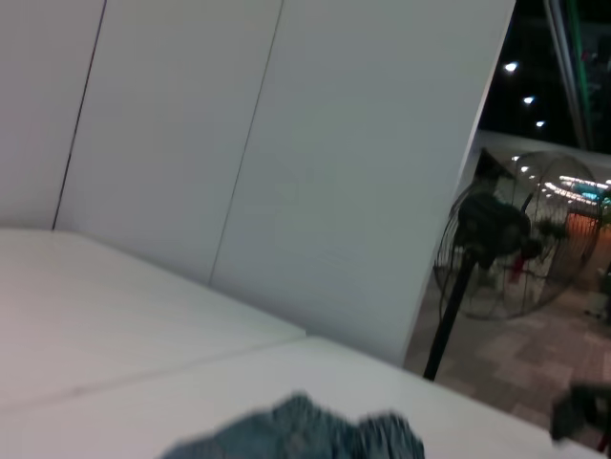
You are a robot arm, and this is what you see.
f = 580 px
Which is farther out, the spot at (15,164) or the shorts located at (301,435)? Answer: Looks like the spot at (15,164).
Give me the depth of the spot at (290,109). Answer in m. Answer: It's roughly 1.003 metres from the lens.
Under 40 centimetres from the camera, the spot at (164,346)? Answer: No.
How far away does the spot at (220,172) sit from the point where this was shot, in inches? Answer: The spot at (220,172) sits about 41.8 inches away.
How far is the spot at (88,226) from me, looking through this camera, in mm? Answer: Roughly 1195 millimetres.
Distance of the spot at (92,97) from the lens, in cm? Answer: Somewhere near 116.8 centimetres.
